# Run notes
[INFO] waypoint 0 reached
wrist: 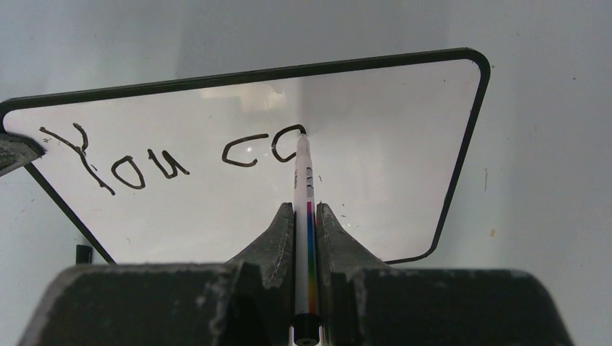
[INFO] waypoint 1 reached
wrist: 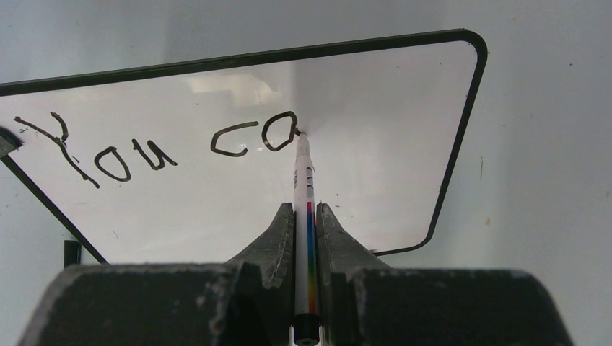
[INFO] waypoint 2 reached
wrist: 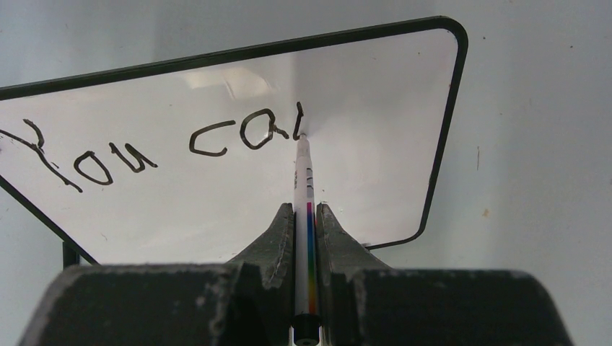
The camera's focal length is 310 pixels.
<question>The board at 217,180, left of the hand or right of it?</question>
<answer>left</answer>
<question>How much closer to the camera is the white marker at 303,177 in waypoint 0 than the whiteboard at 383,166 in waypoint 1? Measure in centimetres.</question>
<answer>6.6 cm</answer>
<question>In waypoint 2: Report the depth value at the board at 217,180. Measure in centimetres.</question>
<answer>21.7 cm</answer>
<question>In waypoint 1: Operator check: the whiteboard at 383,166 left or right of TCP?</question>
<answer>right</answer>
